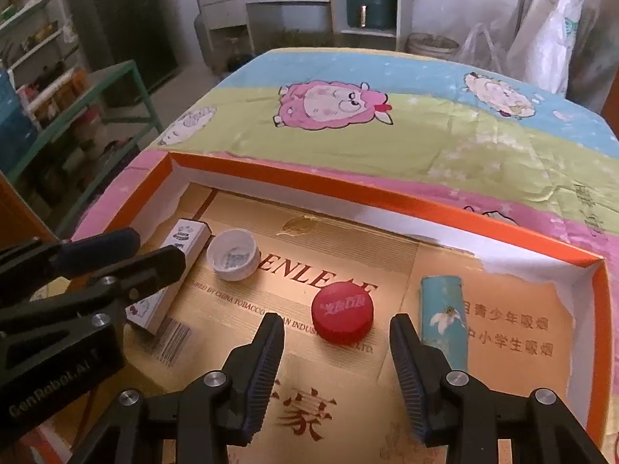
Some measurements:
Question: If the teal lighter is dragged toward the red bottle cap at pixel [343, 312], which side of the teal lighter leads, right or left?
Answer: left

Question: Shove the red bottle cap at pixel [343, 312] away from the teal lighter: does it go left or right in this picture?
Answer: left

